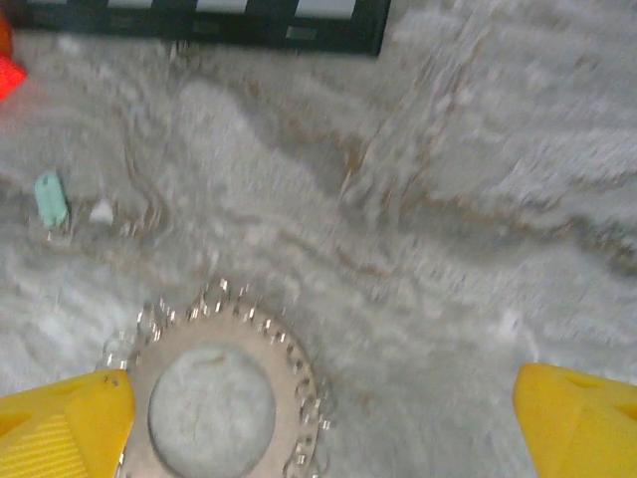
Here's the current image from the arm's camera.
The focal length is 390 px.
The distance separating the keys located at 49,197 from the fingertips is 314 millimeters.
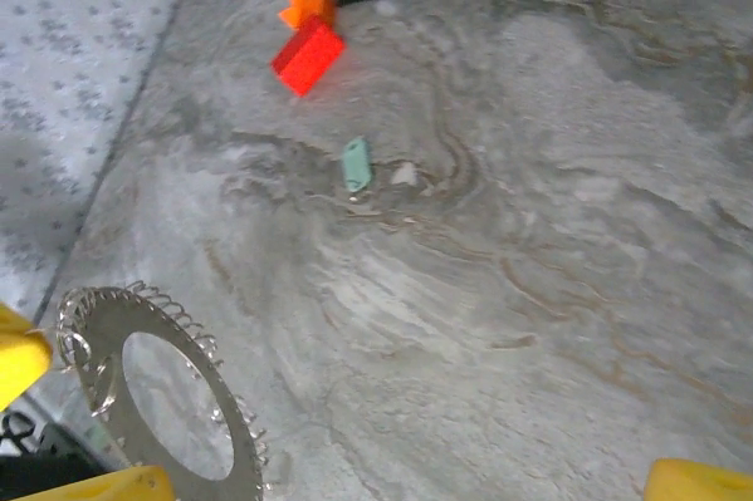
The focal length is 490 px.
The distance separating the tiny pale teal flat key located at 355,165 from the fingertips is 307 millimeters.
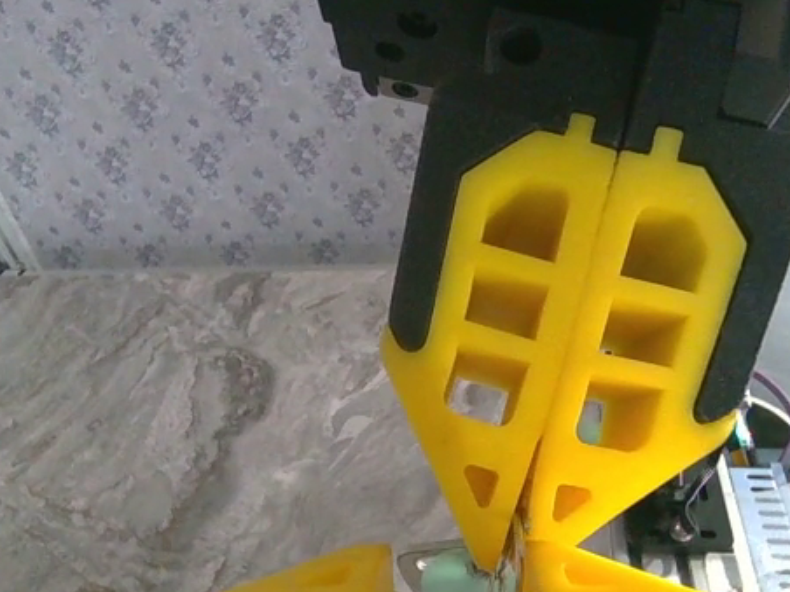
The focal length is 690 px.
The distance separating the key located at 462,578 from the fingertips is 13 millimeters.
